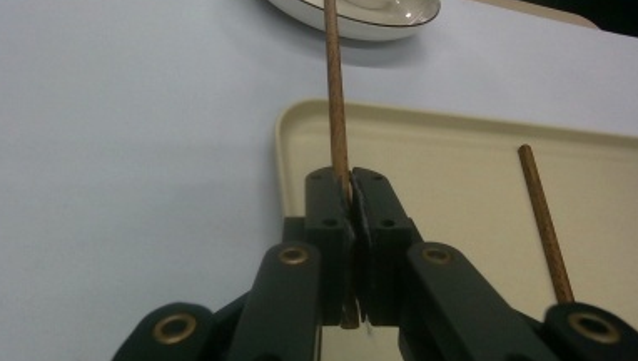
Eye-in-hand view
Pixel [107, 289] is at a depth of 13.0 centimetres.
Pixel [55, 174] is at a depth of 15.0 centimetres.
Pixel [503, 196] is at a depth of 22.4 centimetres.
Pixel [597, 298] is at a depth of 19.7 centimetres.
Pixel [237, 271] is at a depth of 14.9 centimetres.
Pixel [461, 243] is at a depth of 19.1 centimetres.
